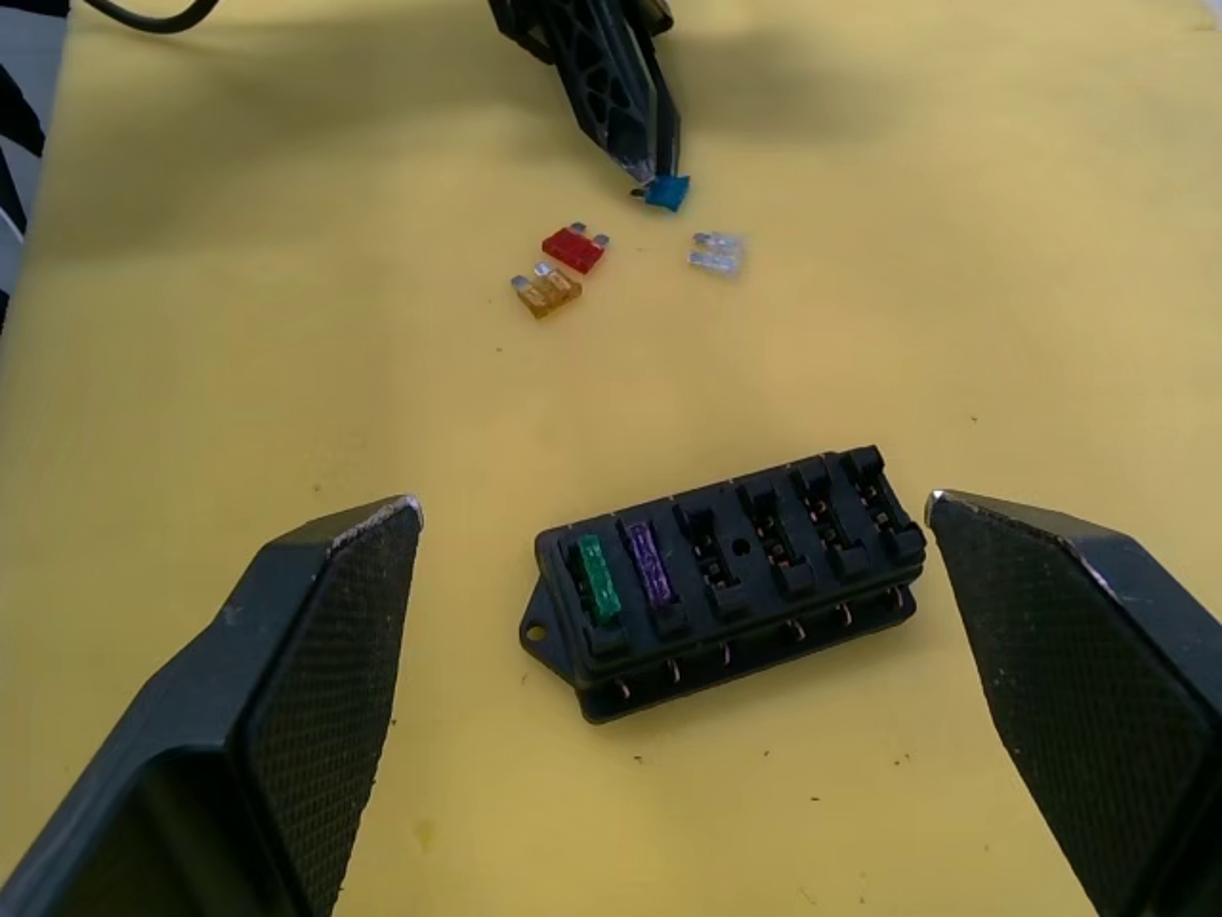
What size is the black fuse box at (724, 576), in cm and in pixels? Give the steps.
Physical span ≈ 10.2 cm
Edge pixels: (522, 644), (906, 516)
Span in the image = √((906 - 522)² + (644 - 516)²) = 405 px
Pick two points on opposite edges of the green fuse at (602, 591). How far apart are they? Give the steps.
Physical span ≈ 2.1 cm
Edge pixels: (590, 536), (610, 622)
Span in the image = √((610 - 590)² + (622 - 536)²) = 88 px
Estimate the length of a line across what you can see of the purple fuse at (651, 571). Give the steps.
Physical span ≈ 2.0 cm
Edge pixels: (635, 524), (663, 604)
Span in the image = √((663 - 635)² + (604 - 524)²) = 85 px
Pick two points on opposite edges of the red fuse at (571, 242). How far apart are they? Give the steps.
Physical span ≈ 1.8 cm
Edge pixels: (555, 233), (600, 258)
Span in the image = √((600 - 555)² + (258 - 233)²) = 51 px
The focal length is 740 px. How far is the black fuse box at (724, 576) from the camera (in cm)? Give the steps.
Depth = focal length · physical span / span in the image = 740 · 10.2 / 405 = 18.6 cm
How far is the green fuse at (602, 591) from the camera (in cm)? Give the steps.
Depth = focal length · physical span / span in the image = 740 · 2.1 / 88 = 17.7 cm
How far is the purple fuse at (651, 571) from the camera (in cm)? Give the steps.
Depth = focal length · physical span / span in the image = 740 · 2.0 / 85 = 17.4 cm
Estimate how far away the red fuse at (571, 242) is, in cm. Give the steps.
Depth = focal length · physical span / span in the image = 740 · 1.8 / 51 = 26.1 cm
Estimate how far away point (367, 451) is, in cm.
21.4
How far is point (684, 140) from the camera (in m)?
0.281
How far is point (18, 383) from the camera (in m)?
0.216
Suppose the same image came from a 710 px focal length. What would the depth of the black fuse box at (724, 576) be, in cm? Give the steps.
Depth = focal length · physical span / span in the image = 710 · 10.2 / 405 = 17.9 cm
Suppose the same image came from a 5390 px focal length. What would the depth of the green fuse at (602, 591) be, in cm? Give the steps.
Depth = focal length · physical span / span in the image = 5390 · 2.1 / 88 = 128.6 cm
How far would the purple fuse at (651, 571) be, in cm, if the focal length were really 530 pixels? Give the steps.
Depth = focal length · physical span / span in the image = 530 · 2.0 / 85 = 12.5 cm
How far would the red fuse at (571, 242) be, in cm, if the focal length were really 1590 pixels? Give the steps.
Depth = focal length · physical span / span in the image = 1590 · 1.8 / 51 = 56.1 cm
